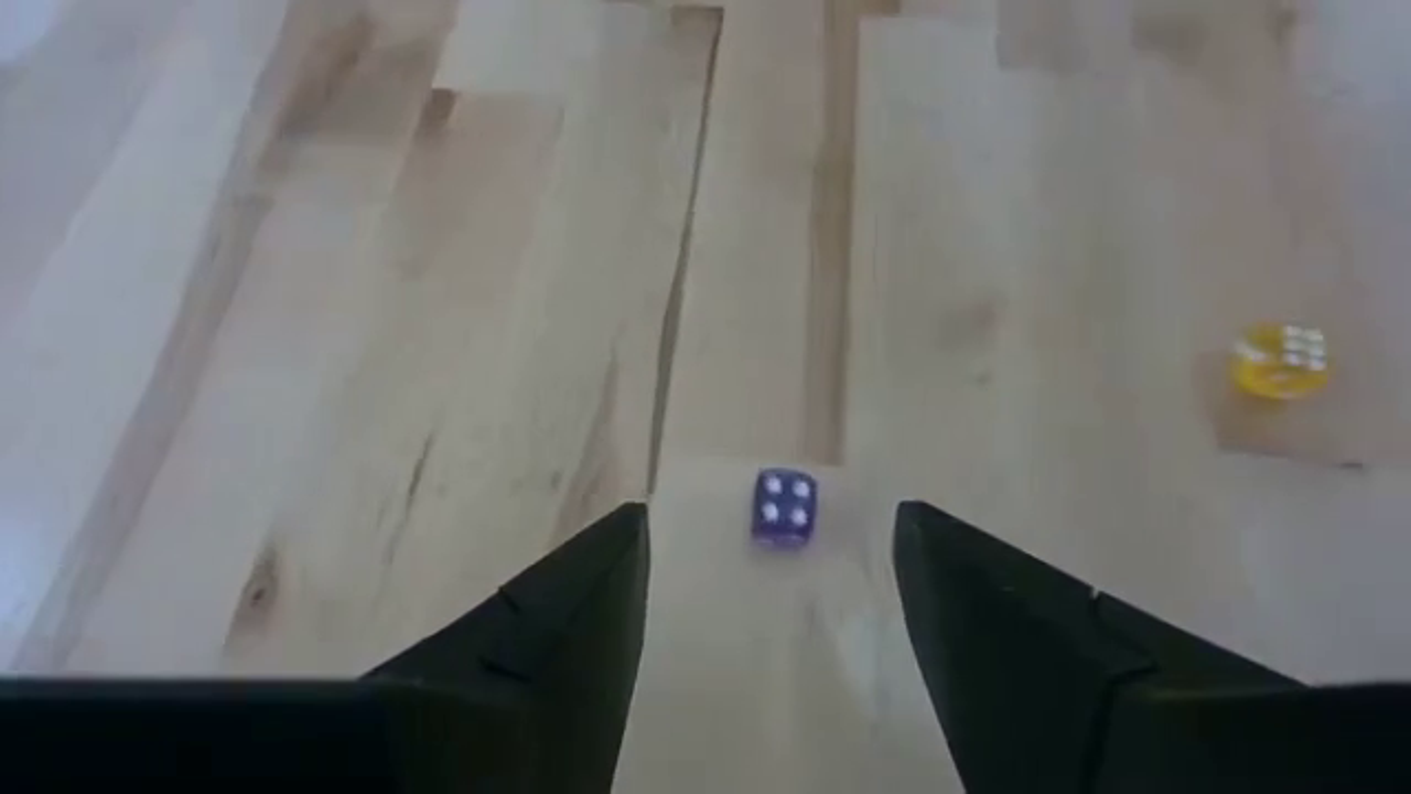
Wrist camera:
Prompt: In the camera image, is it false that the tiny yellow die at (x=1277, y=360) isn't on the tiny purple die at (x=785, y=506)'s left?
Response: no

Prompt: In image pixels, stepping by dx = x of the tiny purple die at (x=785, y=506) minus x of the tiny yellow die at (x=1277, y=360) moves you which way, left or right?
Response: left

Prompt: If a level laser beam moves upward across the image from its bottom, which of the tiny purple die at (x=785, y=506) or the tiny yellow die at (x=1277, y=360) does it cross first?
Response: the tiny purple die

